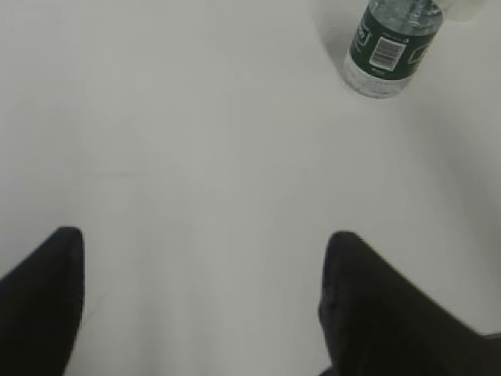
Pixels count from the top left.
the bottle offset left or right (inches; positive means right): 5.6
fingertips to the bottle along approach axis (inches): 11.8
